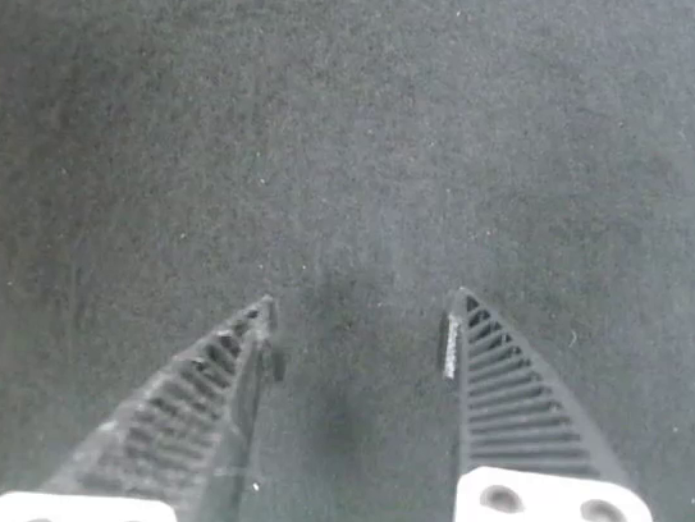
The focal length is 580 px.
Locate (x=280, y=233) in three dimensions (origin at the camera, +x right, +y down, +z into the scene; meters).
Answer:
(-0.018, -0.008, 0.160)

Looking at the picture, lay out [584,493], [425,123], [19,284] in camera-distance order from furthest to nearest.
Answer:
[425,123] > [19,284] > [584,493]

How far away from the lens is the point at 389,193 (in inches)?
6.65

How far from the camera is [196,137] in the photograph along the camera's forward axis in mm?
160

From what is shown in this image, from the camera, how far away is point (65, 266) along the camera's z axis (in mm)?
148

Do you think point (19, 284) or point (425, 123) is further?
point (425, 123)

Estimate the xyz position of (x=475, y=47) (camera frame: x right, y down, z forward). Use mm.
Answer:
(40, -67, 183)

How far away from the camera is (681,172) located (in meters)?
0.19

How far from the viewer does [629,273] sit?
0.18 m

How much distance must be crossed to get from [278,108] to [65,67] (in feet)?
0.19

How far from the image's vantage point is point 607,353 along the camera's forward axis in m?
0.17

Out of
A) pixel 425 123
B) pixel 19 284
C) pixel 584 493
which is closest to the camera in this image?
pixel 584 493

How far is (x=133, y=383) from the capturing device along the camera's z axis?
146 mm

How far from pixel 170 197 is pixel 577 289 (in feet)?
0.39

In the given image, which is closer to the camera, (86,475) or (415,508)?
(86,475)

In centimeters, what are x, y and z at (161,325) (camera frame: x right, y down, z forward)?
(-4.8, 1.7, 15.0)

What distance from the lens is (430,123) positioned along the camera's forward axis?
0.18 metres

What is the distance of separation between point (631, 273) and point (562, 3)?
0.299ft

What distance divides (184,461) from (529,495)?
0.05m

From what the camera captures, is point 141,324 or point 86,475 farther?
point 141,324

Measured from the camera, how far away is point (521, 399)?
0.10 meters

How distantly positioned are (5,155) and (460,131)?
0.419ft

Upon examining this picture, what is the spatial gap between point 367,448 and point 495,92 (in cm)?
11.3
